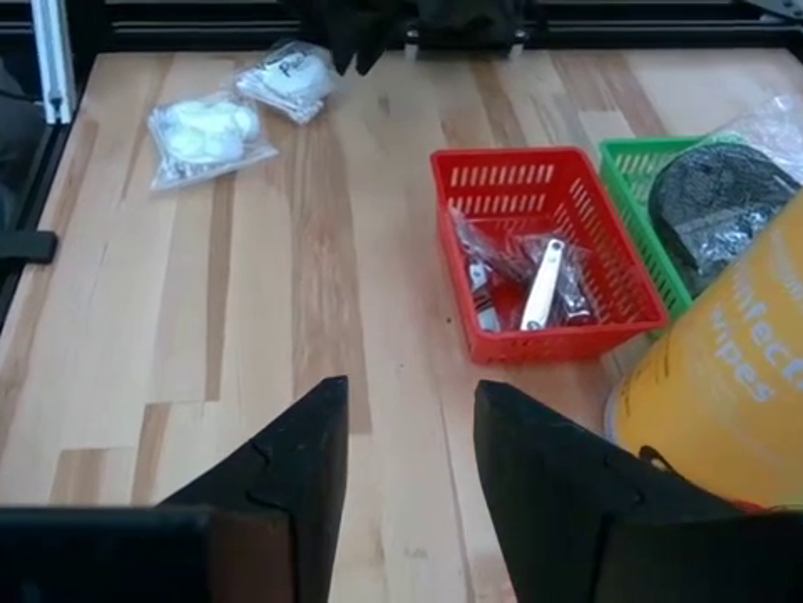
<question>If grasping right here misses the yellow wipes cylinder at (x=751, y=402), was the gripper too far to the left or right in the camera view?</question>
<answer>left</answer>
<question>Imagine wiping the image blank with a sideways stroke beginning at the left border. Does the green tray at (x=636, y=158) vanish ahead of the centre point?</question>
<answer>no</answer>
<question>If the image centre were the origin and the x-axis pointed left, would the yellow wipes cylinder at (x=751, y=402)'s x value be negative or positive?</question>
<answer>negative</answer>
